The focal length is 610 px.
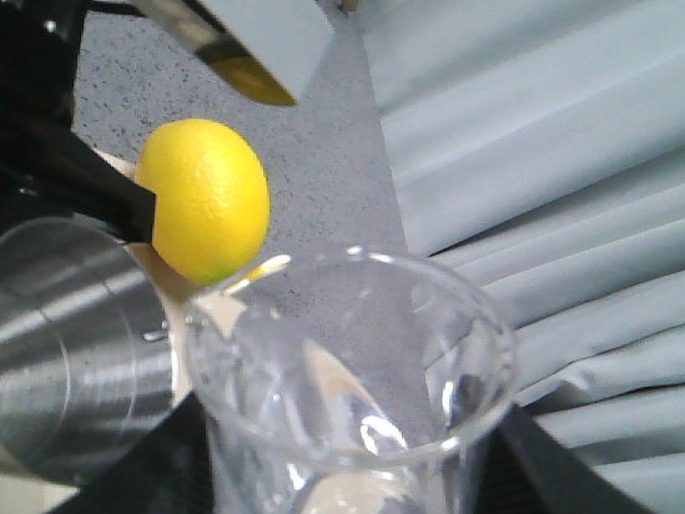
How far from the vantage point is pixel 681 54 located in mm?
564

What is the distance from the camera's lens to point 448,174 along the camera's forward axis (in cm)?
67.0

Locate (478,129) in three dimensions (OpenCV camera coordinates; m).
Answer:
(0.152, -0.143, 0.679)

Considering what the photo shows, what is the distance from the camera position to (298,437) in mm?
124

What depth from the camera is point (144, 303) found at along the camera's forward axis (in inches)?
5.01

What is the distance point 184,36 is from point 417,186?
0.571 meters

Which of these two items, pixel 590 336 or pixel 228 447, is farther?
pixel 590 336

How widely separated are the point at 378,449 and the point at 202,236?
18.2 centimetres

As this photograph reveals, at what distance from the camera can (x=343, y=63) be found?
693 millimetres

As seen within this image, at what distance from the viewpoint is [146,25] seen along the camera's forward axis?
1.342 feet

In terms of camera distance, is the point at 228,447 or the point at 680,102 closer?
the point at 228,447

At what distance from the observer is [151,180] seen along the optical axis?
29.2 cm

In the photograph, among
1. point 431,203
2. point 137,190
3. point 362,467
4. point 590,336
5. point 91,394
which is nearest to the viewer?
point 362,467

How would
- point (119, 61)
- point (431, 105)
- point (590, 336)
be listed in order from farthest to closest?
1. point (431, 105)
2. point (590, 336)
3. point (119, 61)

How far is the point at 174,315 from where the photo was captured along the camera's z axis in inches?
12.60

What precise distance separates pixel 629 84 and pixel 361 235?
0.958ft

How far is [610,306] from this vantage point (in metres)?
0.544

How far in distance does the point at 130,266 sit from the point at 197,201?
6.44 inches

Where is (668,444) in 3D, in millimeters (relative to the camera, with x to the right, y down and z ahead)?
(269, 155, 505)

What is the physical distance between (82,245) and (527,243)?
1.762 ft

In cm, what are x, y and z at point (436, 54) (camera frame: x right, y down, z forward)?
(11.0, -23.8, 71.6)

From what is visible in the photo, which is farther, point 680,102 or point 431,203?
point 431,203

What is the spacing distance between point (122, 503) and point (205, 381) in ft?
0.097
